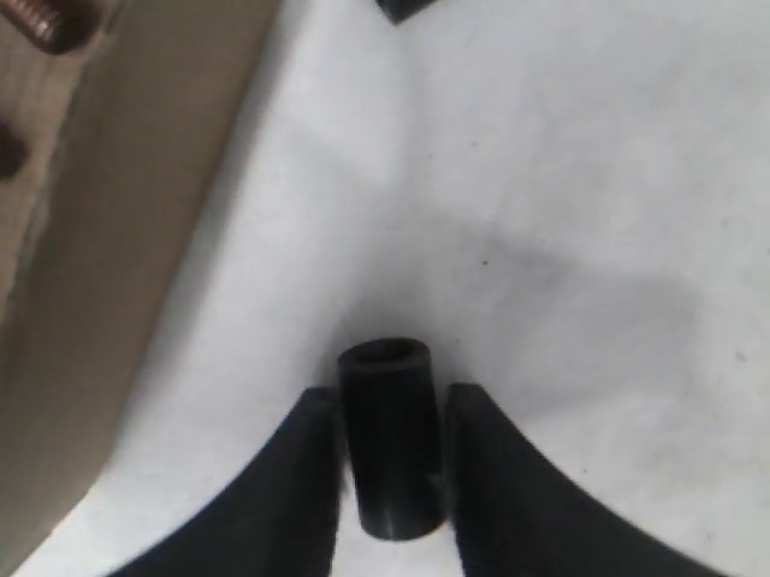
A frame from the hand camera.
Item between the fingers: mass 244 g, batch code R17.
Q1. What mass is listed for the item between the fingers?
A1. The listed mass is 244 g.

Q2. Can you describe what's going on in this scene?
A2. Two dark gripper fingers reach in from the bottom of the view, on either side of a small black cylinder on a pale, slightly marked surface. A brown edge, like the side of a box, runs down the left, with a coppery-brown piece beyond it. Part of another black object shows at the top.

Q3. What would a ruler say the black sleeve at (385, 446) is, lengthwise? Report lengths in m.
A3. Roughly 0.037 m at its longest.

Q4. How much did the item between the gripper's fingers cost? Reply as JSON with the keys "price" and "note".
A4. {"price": null, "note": "The price can't be told from the photo."}

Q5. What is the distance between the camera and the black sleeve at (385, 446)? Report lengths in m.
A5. Roughly 0.107 m.

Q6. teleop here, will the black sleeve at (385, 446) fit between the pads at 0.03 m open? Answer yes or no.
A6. yes

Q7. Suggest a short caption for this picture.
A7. Gripper closing in on a black cylinder

